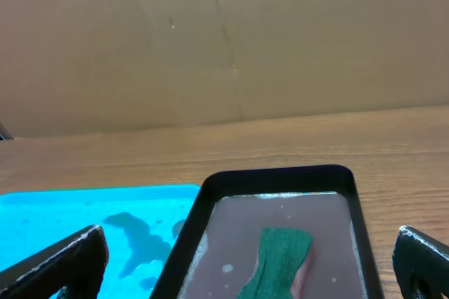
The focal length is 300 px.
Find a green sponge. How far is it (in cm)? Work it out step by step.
Position in the image: (285, 243)
Edges: (258, 260), (296, 274)
Size in pixels = sqrt((296 - 258)^2 + (274 - 260)^2) = 40 px
Physical size ≈ 3.7 cm
Depth = focal length * physical size / size in pixels = 300 * 3.7 / 40 = 27.8 cm
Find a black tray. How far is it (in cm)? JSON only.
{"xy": [323, 178], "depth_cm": 38.0}
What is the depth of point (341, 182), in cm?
37.0
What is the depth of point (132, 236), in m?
0.378
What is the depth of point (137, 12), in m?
0.587
